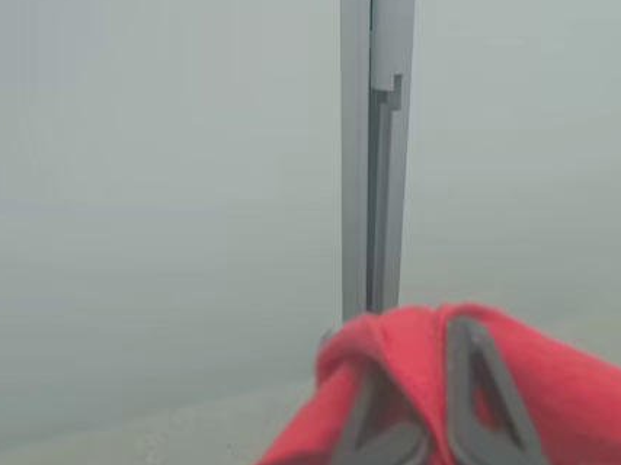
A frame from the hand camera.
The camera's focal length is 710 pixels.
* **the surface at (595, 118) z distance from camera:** 80.6 centimeters.
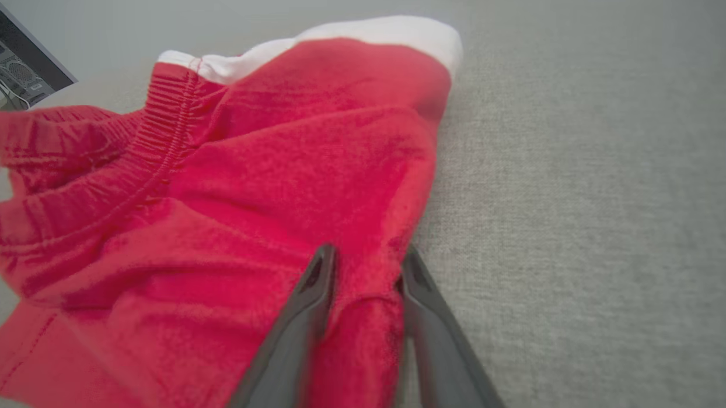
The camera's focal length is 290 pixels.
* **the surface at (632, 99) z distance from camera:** 11.1 centimeters.
